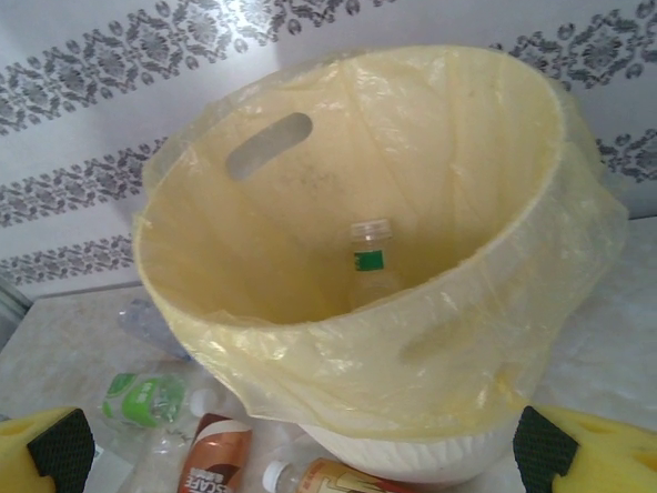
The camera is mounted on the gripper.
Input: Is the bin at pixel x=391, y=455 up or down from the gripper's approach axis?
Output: down
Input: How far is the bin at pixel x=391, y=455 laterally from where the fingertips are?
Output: right 6 centimeters
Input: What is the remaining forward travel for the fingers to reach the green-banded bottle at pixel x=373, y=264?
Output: 32 centimeters
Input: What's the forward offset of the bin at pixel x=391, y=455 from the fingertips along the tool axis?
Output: 15 centimeters
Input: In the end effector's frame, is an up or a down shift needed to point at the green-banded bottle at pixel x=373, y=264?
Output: down
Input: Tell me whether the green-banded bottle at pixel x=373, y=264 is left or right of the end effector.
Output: right
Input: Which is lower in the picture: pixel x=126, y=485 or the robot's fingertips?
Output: pixel x=126, y=485
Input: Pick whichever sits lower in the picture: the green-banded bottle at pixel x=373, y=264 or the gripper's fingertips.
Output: the gripper's fingertips
